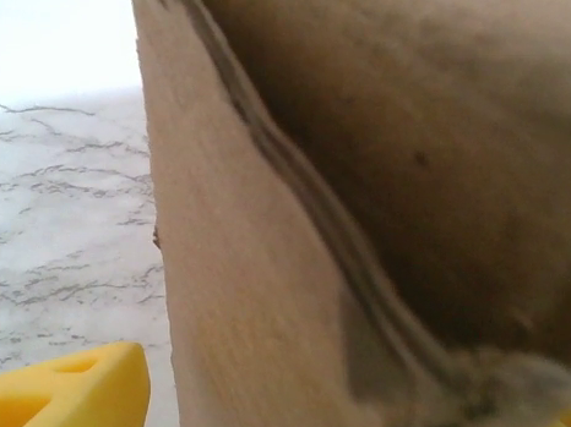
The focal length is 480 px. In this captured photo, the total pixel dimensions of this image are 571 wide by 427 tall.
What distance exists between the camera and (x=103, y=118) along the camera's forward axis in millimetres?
233

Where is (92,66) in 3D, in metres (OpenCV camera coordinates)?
(-0.100, -0.076, 0.251)

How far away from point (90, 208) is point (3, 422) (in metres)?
0.140

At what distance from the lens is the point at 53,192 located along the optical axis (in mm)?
204

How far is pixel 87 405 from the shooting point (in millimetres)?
70

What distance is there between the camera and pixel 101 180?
21.3 cm

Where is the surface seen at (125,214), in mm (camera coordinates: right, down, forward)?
(-68, 1, 206)

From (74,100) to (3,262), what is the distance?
0.090 meters

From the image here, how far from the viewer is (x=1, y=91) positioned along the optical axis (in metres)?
0.229

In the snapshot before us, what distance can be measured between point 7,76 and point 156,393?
17.1cm

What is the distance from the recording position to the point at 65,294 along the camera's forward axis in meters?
0.181

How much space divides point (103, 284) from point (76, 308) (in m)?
0.013

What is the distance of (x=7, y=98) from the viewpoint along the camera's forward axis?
22.7 centimetres

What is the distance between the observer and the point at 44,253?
18.8 cm

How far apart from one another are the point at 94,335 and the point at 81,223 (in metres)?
0.050

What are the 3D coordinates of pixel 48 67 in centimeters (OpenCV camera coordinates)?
(-11.9, -7.3, 24.3)

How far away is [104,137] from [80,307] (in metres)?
0.085

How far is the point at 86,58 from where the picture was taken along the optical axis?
0.253m
